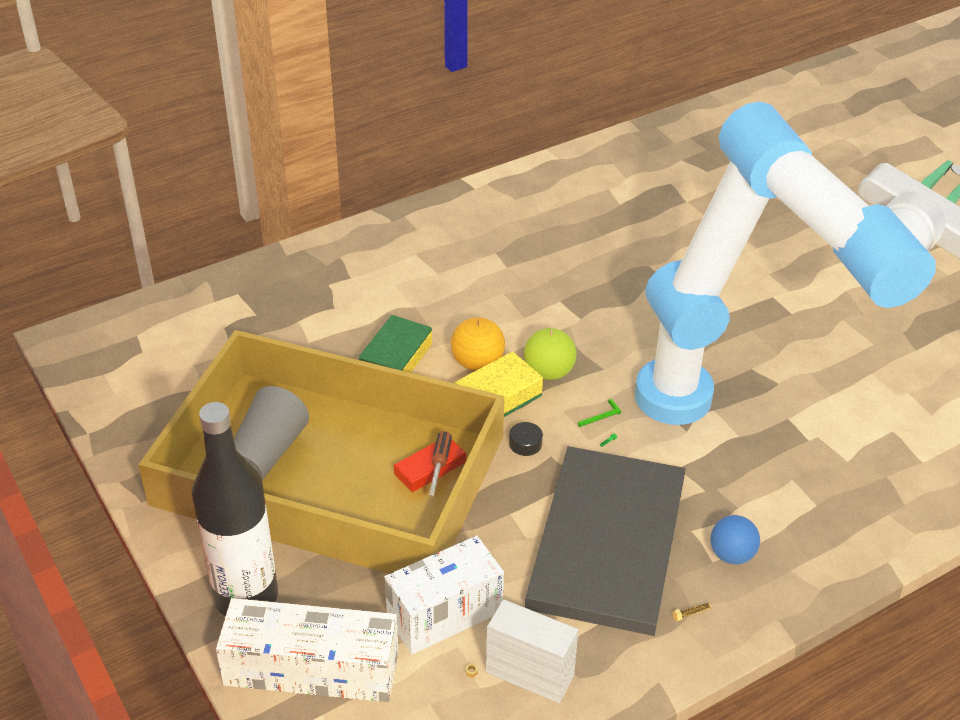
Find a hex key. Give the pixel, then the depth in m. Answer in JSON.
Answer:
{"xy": [602, 415], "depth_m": 1.816}

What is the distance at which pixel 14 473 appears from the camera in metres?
2.684

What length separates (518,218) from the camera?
2142 millimetres

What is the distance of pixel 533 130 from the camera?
3.587 meters

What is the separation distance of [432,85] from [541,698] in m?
2.514

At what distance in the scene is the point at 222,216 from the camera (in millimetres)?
3301

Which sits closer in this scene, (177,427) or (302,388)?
(177,427)

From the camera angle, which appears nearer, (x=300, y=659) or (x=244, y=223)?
(x=300, y=659)

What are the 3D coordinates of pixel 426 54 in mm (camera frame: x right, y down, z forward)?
(-151, -863, 3864)

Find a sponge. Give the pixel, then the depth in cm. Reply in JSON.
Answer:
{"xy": [507, 381], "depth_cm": 181.9}

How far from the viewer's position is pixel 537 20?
401.1 cm

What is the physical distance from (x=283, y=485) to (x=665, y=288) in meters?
0.541

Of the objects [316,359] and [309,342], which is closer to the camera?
[316,359]

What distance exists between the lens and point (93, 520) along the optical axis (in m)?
2.598

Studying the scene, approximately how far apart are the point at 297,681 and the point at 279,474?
0.327 meters

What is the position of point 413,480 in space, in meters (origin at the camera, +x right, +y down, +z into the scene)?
(-0.083, 0.150, 1.706)

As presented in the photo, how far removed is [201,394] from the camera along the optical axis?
5.765 ft

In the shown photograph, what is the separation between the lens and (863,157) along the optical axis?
2274mm

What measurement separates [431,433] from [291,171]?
1121mm
